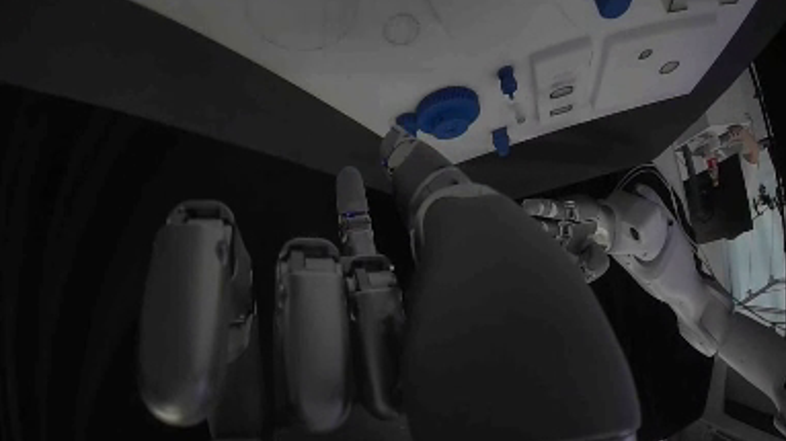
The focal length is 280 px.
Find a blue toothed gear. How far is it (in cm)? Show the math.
Position in the image: (446, 113)
Endpoints: (447, 89), (447, 138)
Apparent size = 138 - 89 = 49 px
True size: about 4.3 cm
Distance from the camera = focal length * true size / apparent size = 280 * 4.3 / 49 = 24.6 cm
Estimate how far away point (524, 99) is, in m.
0.254
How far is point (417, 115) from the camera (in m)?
0.246
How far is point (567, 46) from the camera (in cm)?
17.7
